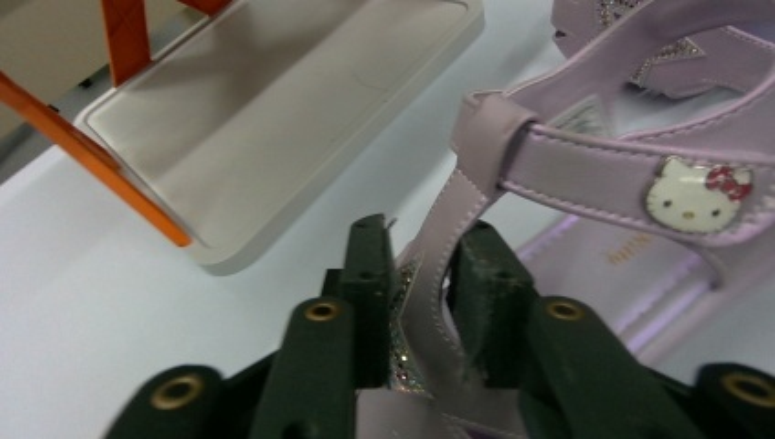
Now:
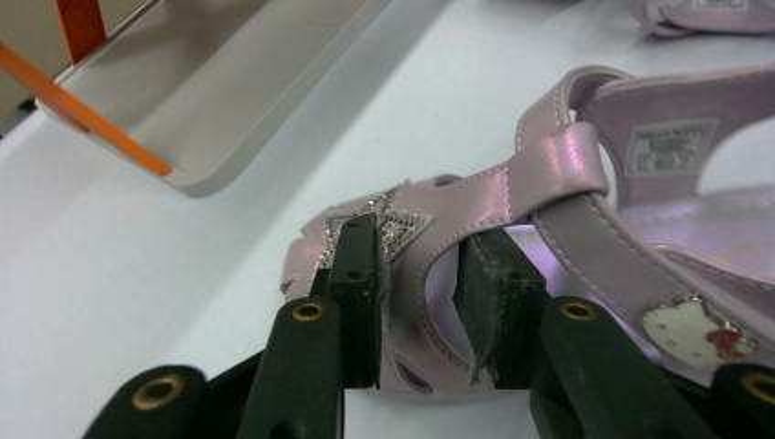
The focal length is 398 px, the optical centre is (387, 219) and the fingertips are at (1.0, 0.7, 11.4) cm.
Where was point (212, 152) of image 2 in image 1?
[237, 226]
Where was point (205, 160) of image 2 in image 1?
[228, 234]
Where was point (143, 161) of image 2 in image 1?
[160, 226]
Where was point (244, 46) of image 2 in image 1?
[286, 95]
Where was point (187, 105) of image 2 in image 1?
[218, 159]
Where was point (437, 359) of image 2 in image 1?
out of view
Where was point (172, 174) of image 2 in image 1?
[191, 246]
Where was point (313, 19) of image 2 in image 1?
[363, 75]
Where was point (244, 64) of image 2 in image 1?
[283, 119]
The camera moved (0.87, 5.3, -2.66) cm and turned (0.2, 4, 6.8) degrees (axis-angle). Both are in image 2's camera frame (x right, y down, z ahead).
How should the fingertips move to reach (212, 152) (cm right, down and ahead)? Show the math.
In image 1: (237, 226)
Lens distortion: small
Corrected for the turn = (237, 226) rotated by (-0.2, -4, -6.8) degrees = (206, 248)
Parallax in y = 248 - 152 = 96 px
Pixels from centre = 248 - 219 = 29 px
Depth = (focal length * move down - pixels from centre * move ahead) / parallax = (398 * 5.3 - 29 * (-2.66)) / 96 = (2109.4 - (-77.14)) / 96 = 2186.54 / 96 = 22.8 cm
Right of the camera = (x - centre x) * depth / focal length = (212 - 387) * 22.8 / 398 = -10.0 cm
Down from the camera = (y - centre y) * depth / focal length = (152 - 219) * 22.8 / 398 = -3.8 cm
From the fingertips = (right, down, depth) - fingertips = (-10.0, -3.8, 22.8) - (1.0, 0.7, 11.4) = (-11.0, -4.5, 11.4) cm
Is that point where the fingertips would close? no
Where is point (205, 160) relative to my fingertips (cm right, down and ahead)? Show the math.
In image 1: (228, 234)
Lens distortion: small
Corrected for the turn = (228, 234) rotated by (-0.2, -4, -6.8) degrees = (198, 257)
Parallax in y = 257 - 160 = 97 px
Pixels from centre = 257 - 219 = 38 px
Depth = (focal length * move down - pixels from centre * move ahead) / parallax = (398 * 5.3 - 38 * (-2.66)) / 97 = (2109.4 - (-101.08)) / 97 = 2210.48 / 97 = 22.8 cm
Right of the camera = (x - centre x) * depth / focal length = (205 - 387) * 22.8 / 398 = -10.4 cm
Down from the camera = (y - centre y) * depth / focal length = (160 - 219) * 22.8 / 398 = -3.4 cm
From the fingertips = (right, down, depth) - fingertips = (-10.4, -3.4, 22.8) - (1.0, 0.7, 11.4) = (-11.4, -4.1, 11.4) cm
Is that point where the fingertips would close? no
